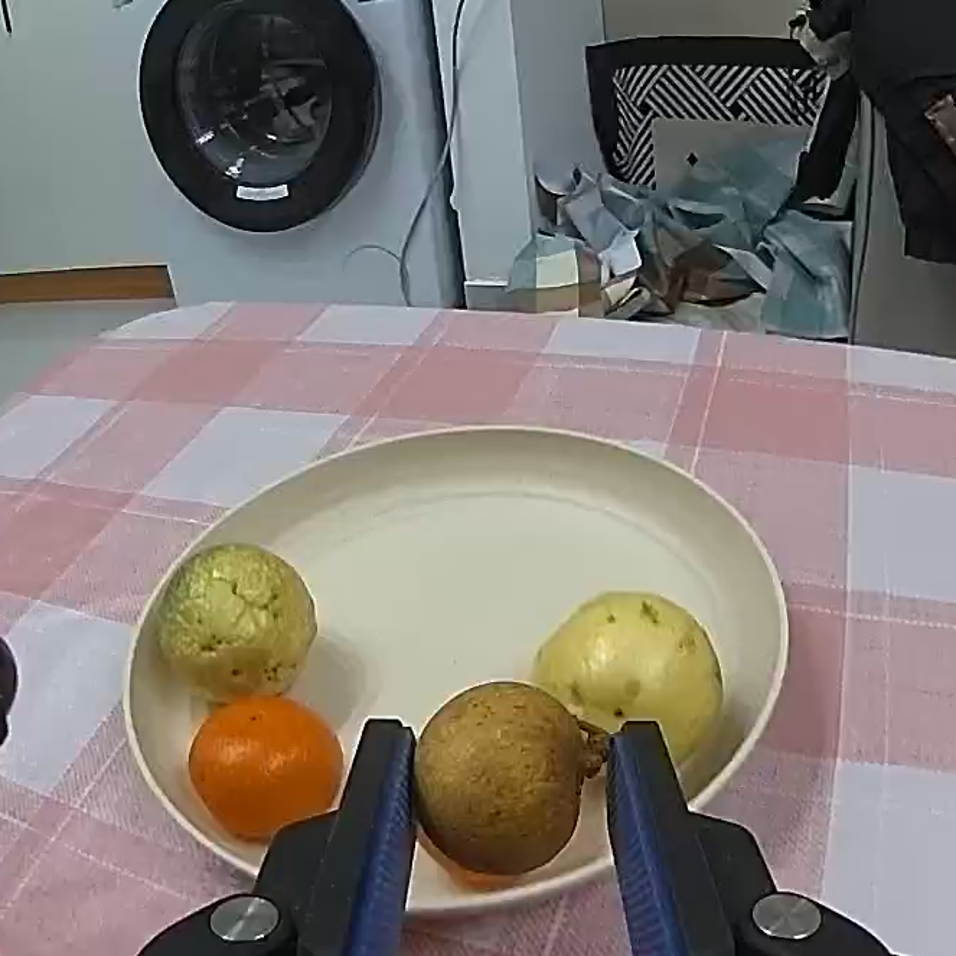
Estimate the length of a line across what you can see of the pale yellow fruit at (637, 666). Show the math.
Actual span ~ 4.4 cm
Endpoints: (550, 636), (724, 696)
Span in the image = sqrt((724 - 550)**2 + (696 - 636)**2) = 184 px
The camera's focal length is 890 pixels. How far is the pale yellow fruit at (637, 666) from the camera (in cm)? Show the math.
Distance = focal length * actual span / span in the image = 890 * 4.4 / 184 = 21.3 cm
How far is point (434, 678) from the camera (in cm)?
26.0
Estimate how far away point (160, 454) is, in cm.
38.9
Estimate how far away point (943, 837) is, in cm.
19.9
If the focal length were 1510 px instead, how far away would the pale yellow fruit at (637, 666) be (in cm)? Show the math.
Distance = focal length * actual span / span in the image = 1510 * 4.4 / 184 = 36.1 cm
